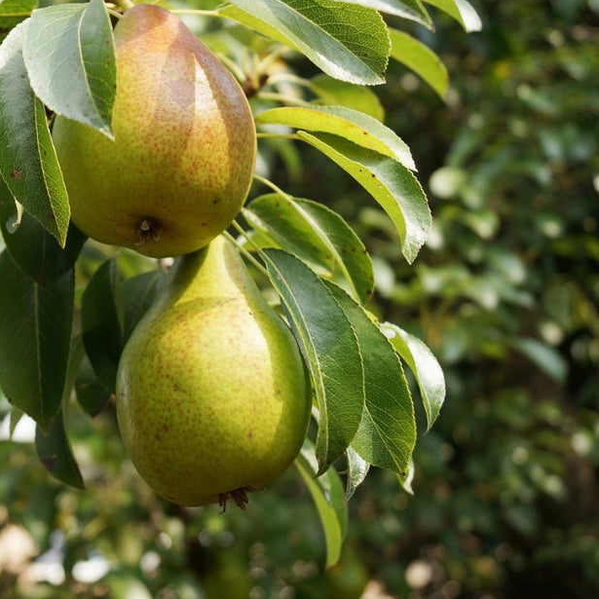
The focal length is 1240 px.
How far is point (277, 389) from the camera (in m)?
0.437
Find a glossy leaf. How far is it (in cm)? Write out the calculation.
Location: (23, 137)
Edge pixels: (4, 40), (58, 243)
Span in pixels = √((58 - 4)² + (243 - 40)²) = 210 px
True span ≈ 6.8 cm
Distance = focal length · true span / span in pixels = 1240 · 6.8 / 210 = 40.2 cm
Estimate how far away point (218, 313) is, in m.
0.450
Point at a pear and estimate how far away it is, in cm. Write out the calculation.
Location: (211, 384)
Edge pixels: (209, 503), (213, 240)
Span in pixels = √((213 - 209)² + (503 - 240)²) = 263 px
True span ≈ 9.2 cm
Distance = focal length · true span / span in pixels = 1240 · 9.2 / 263 = 43.4 cm
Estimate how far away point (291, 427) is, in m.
0.440
